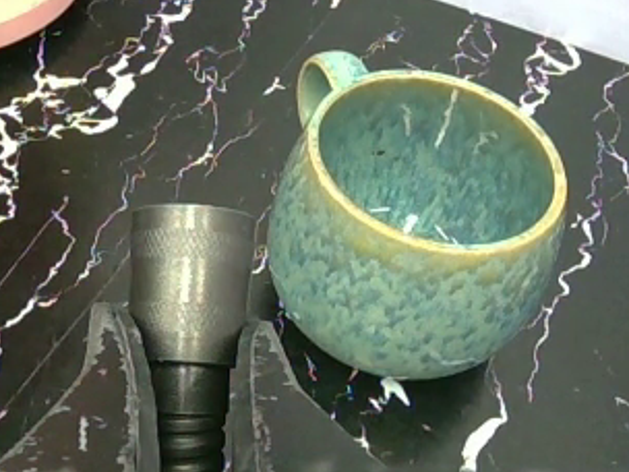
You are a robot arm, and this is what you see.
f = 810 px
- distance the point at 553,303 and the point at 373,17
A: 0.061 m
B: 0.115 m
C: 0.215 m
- C
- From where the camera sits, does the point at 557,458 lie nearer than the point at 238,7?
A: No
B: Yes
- B
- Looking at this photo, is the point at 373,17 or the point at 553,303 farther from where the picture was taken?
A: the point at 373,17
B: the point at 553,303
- A
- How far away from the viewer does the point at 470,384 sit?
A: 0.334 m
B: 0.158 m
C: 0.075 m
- A
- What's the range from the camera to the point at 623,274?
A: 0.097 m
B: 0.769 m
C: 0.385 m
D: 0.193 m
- C
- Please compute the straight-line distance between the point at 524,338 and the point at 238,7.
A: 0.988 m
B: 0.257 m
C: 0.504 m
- B
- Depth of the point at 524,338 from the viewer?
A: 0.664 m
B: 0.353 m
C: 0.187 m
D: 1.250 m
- B
